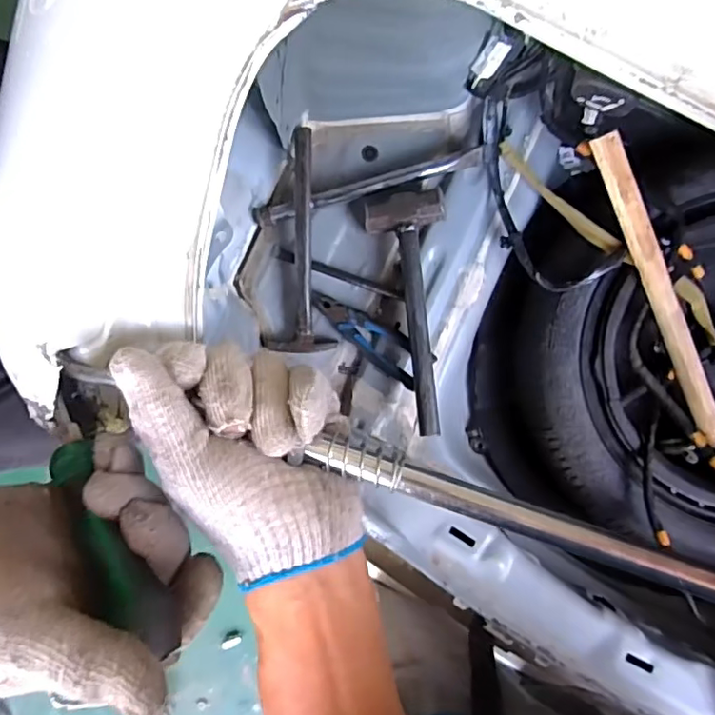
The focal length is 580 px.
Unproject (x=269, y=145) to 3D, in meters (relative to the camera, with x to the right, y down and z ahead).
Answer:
(-0.122, -0.294, 0.802)

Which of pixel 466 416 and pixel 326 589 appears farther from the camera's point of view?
pixel 466 416

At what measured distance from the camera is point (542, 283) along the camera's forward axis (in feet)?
2.529

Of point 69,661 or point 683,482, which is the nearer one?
point 69,661

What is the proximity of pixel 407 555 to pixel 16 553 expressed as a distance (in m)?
0.380

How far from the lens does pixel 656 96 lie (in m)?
0.235

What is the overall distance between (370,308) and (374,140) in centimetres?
23.5

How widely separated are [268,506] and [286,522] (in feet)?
0.037

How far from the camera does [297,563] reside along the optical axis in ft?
0.878

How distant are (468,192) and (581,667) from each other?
1.897 ft

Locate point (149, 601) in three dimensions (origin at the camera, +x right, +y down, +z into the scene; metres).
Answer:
(-0.098, 0.115, 0.270)

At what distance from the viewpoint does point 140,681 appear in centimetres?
23.1

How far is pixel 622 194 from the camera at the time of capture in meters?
0.722

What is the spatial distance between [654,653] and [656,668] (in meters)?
0.014

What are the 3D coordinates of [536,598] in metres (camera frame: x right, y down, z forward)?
(0.177, 0.238, 0.571)

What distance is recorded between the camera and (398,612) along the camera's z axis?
682 mm

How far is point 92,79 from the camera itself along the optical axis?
307mm

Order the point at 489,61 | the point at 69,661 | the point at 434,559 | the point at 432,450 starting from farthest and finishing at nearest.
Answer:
1. the point at 432,450
2. the point at 489,61
3. the point at 434,559
4. the point at 69,661

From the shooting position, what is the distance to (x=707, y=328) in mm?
769

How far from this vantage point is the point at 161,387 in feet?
0.882

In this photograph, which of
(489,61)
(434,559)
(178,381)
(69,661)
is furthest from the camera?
(489,61)

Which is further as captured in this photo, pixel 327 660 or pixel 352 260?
pixel 352 260

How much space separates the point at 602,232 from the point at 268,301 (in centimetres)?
45.9
